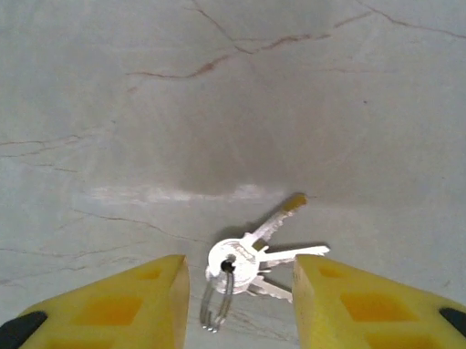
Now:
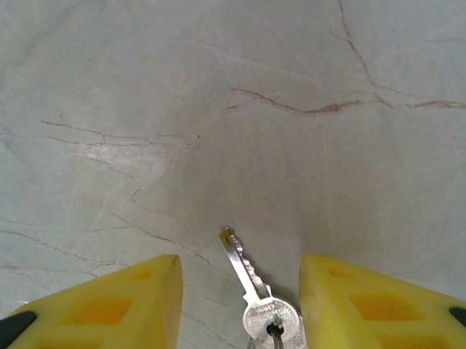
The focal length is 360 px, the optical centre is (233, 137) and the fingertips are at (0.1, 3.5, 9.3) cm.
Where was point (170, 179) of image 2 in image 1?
[105, 165]
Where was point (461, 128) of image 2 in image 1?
[313, 55]
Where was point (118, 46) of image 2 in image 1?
[29, 65]
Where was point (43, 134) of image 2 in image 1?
out of view
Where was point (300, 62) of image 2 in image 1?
[169, 37]
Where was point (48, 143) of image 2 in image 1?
[1, 162]
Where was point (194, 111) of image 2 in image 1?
[103, 101]
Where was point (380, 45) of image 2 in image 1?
[224, 6]
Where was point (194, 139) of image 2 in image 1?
[112, 125]
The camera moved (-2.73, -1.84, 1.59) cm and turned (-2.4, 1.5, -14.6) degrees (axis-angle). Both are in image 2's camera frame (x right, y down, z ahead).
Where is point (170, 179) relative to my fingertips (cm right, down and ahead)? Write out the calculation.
Match in image 1: (105, 165)
Lens distortion: small
With the camera's turn undone = (105, 165) rotated by (2.4, -1.5, 14.6) degrees = (93, 116)
Parallax in x = 93 - 170 = -77 px
Pixels from centre = 93 - 233 = -140 px
Depth = (focal length × move right - pixels from centre × move ahead) / parallax = (360 × (-2.73) - (-140) × 1.59) / (-77) = (-982.8 - (-222.6)) / (-77) = -760.2 / (-77) = 9.9 cm
Right of the camera = (x - centre x) × depth / focal length = (170 - 233) × 9.9 / 360 = -1.7 cm
Down from the camera = (y - centre y) × depth / focal length = (179 - 137) × 9.9 / 360 = 1.2 cm
Offset = (right, down, depth) - fingertips = (-1.7, 1.2, 9.9) - (0.1, 3.5, 9.3) = (-1.8, -2.3, 0.6) cm
Would closing now pinch that exact spot? no
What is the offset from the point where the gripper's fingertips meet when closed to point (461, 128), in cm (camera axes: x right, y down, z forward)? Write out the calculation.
Match in image 1: (313, 55)
Lens distortion: small
With the camera's turn undone = (313, 55) rotated by (2.4, -1.5, 14.6) degrees = (324, 62)
Parallax in x = 324 - 461 = -137 px
Pixels from centre = 324 - 233 = 91 px
Depth = (focal length × move right - pixels from centre × move ahead) / parallax = (360 × (-2.73) - 91 × 1.59) / (-137) = (-982.8 - 144.69) / (-137) = -1127.49 / (-137) = 8.2 cm
Right of the camera = (x - centre x) × depth / focal length = (461 - 233) × 8.2 / 360 = 5.2 cm
Down from the camera = (y - centre y) × depth / focal length = (128 - 137) × 8.2 / 360 = -0.2 cm
Offset = (right, down, depth) - fingertips = (5.2, -0.2, 8.2) - (0.1, 3.5, 9.3) = (5.1, -3.7, -1.1) cm
Would closing now pinch that exact spot? no
